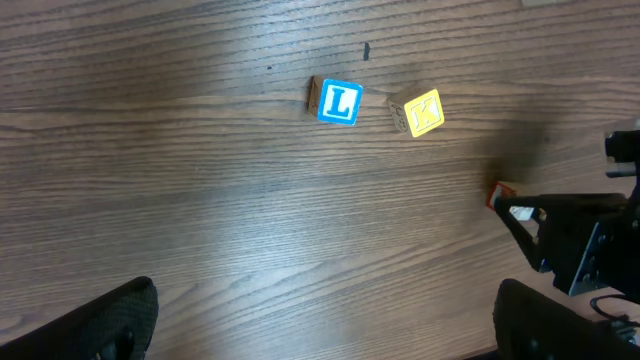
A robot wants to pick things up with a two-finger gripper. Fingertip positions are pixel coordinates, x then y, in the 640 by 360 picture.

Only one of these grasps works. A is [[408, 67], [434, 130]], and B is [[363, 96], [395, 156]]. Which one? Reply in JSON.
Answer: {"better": "A", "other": "slips"}

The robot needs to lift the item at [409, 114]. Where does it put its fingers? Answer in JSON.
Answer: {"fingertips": [[398, 63], [415, 148]]}

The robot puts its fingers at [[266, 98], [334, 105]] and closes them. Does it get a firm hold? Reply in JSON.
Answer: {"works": false, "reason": "finger_hits_object"}

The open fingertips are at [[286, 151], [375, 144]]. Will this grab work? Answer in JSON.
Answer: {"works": false, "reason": "misses"}

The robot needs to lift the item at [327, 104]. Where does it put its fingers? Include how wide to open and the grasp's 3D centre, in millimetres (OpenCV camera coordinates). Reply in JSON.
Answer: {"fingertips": [[295, 115], [365, 84]], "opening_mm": 61, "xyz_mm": [7, -64, 256]}

